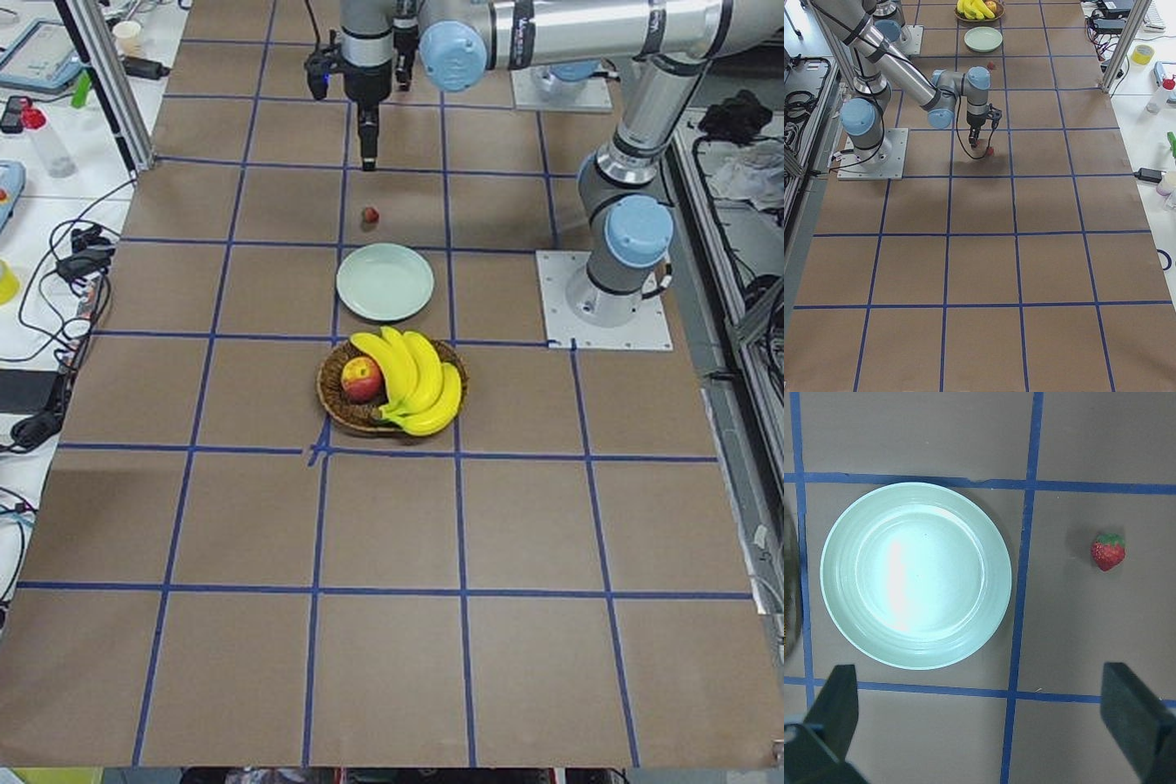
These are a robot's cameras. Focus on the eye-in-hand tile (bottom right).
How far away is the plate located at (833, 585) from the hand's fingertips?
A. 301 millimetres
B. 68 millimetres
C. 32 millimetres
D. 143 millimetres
A
